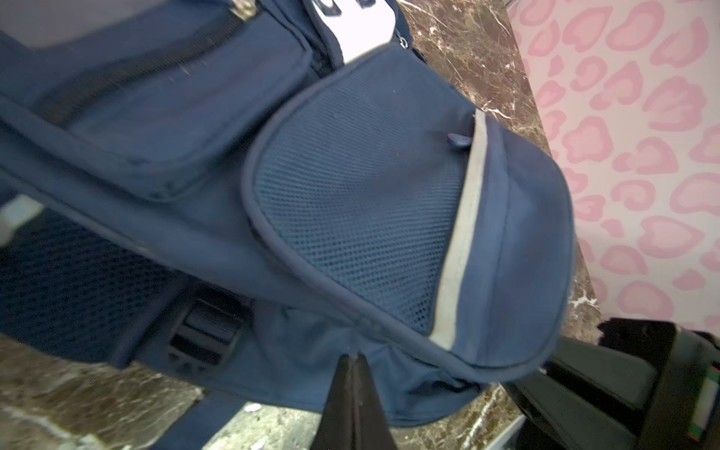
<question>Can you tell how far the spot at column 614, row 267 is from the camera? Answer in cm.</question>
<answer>About 51.9 cm.</answer>
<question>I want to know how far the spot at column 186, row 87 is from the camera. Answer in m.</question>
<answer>About 0.107 m.</answer>
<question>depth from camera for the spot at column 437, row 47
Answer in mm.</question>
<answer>About 408 mm.</answer>
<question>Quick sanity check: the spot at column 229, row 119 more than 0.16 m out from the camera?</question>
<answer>No.</answer>
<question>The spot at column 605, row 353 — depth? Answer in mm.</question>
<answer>About 114 mm.</answer>
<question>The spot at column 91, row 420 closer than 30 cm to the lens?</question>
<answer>Yes.</answer>
